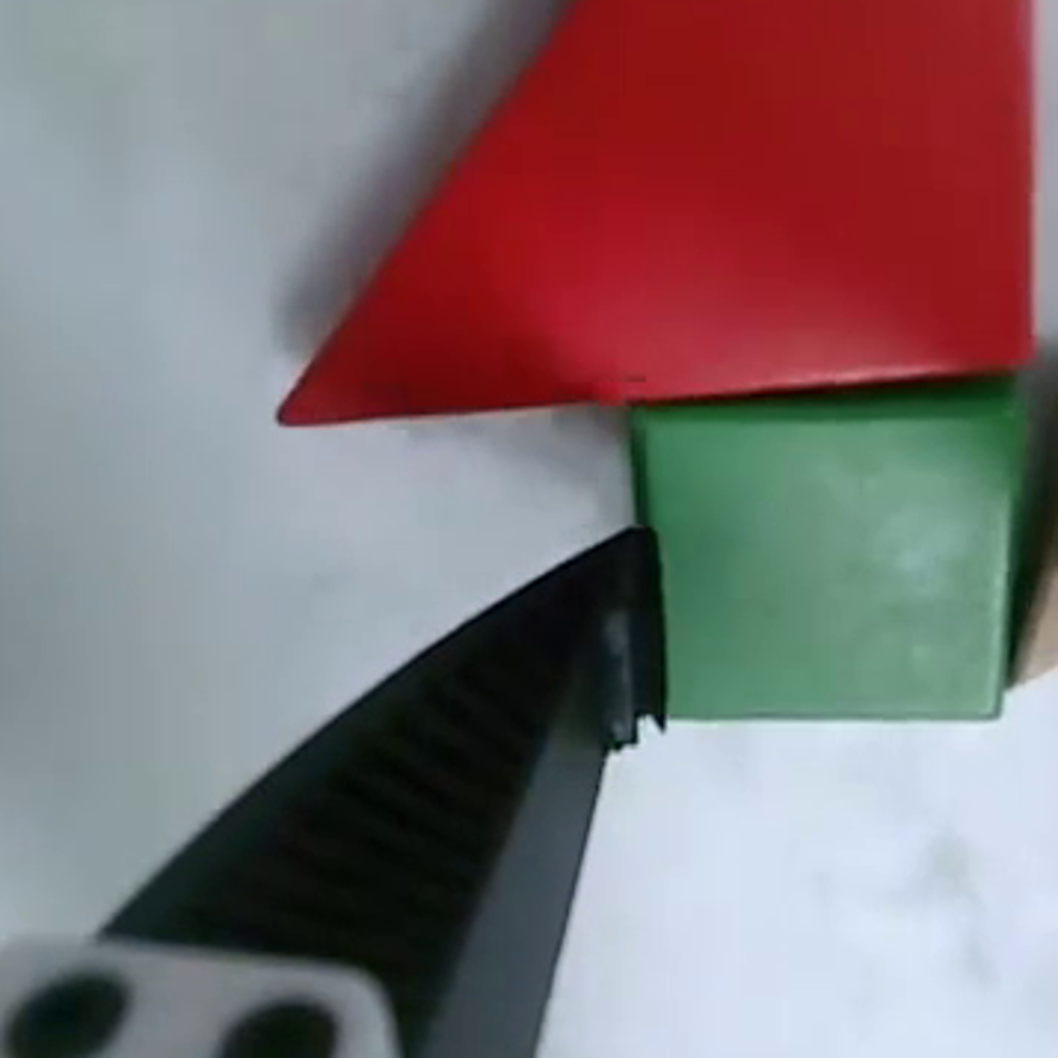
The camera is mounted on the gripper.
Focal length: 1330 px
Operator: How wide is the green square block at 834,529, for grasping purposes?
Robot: About 3.4 centimeters across.
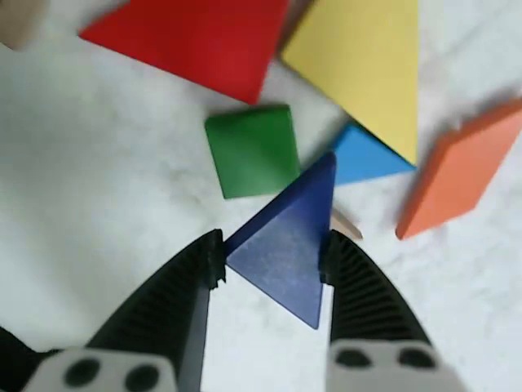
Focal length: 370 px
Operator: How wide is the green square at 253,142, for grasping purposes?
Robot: About 3.3 centimeters across.
